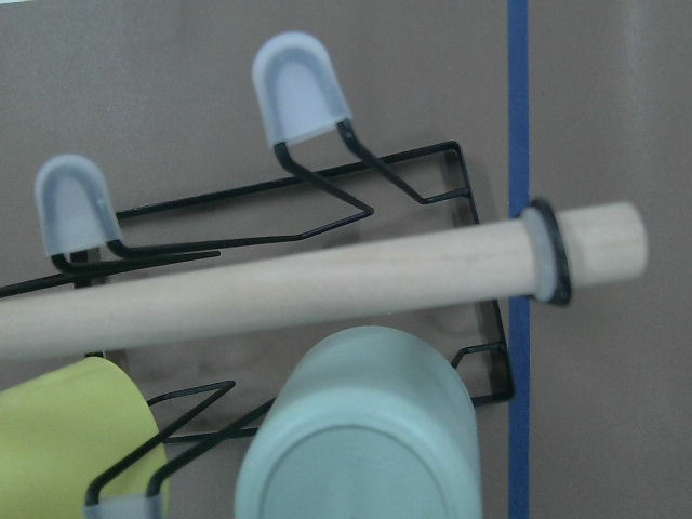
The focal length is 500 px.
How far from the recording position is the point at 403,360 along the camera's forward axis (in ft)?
0.499

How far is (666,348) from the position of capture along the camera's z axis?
244mm

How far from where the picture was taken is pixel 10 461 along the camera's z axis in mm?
152

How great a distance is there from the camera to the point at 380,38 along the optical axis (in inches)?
10.82

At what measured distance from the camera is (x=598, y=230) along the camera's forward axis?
86mm

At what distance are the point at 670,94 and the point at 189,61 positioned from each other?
0.260m

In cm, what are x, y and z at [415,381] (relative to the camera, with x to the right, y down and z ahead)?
(1.9, 3.3, 13.7)

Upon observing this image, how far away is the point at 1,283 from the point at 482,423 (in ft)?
0.985

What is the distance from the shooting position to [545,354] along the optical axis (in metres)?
0.255

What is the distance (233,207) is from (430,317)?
12.7 cm

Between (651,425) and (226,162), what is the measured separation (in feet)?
0.860

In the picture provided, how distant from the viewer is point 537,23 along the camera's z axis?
259 mm

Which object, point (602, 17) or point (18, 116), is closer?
point (602, 17)

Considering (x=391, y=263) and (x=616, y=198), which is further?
(x=616, y=198)

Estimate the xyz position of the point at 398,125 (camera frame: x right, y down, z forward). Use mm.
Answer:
(28, -73, 272)

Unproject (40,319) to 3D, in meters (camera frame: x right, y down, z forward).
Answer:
(-0.063, 0.012, 0.104)

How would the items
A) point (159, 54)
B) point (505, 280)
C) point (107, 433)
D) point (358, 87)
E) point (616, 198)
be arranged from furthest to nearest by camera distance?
point (159, 54)
point (358, 87)
point (616, 198)
point (107, 433)
point (505, 280)

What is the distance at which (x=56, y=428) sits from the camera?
0.542ft

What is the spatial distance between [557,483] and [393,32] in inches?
9.88

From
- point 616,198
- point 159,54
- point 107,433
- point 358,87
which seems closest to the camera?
point 107,433

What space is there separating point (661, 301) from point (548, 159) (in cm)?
8.8

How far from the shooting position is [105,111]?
1.004 feet

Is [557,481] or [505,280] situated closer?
[505,280]
